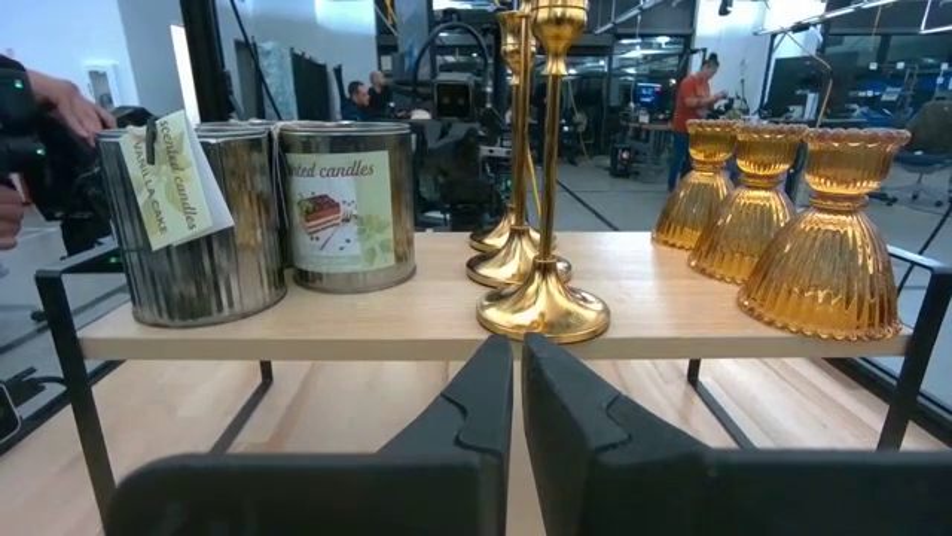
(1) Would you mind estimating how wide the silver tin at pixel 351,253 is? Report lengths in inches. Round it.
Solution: Approx. 3 inches.
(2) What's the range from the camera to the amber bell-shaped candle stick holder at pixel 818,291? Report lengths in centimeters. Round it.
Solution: Approx. 23 centimeters.
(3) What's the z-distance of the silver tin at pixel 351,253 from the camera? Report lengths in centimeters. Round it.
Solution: Approx. 27 centimeters.
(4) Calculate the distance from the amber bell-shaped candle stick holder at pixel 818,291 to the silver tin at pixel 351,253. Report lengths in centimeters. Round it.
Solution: Approx. 24 centimeters.
